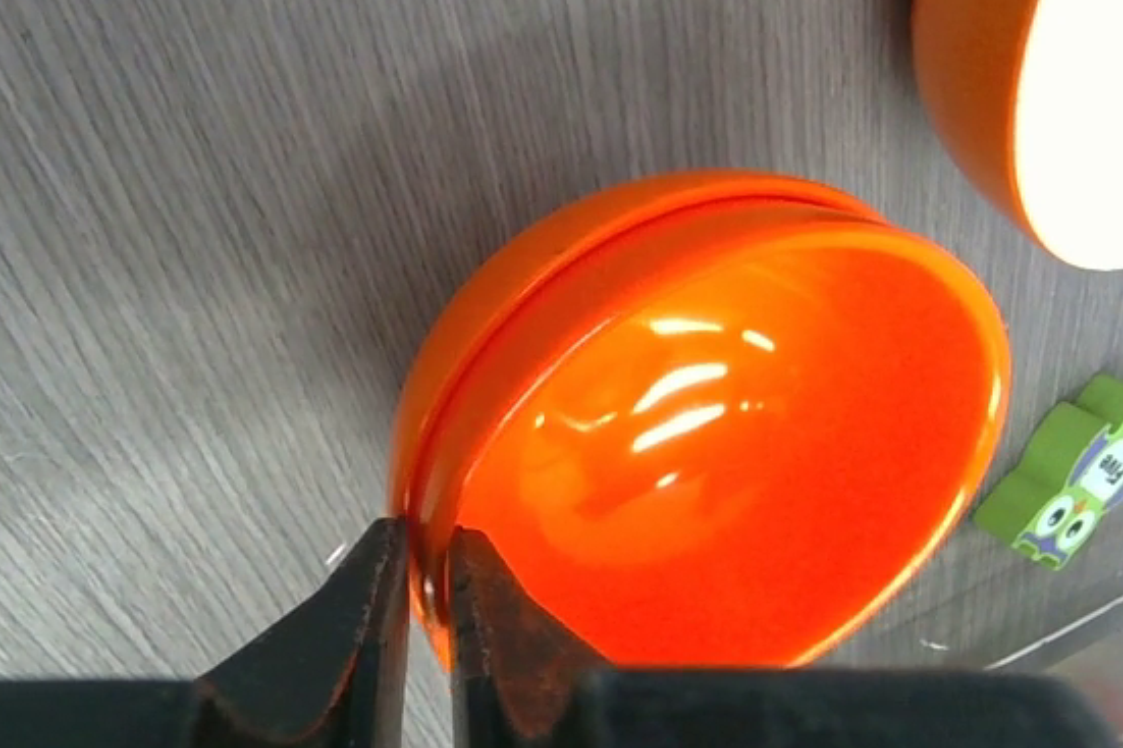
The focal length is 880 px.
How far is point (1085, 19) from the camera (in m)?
0.154
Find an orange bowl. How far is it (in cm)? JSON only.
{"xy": [706, 392], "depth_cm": 18.5}
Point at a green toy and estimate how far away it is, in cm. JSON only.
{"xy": [1101, 437], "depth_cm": 30.5}
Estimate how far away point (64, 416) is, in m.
0.171
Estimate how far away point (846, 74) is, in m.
0.206
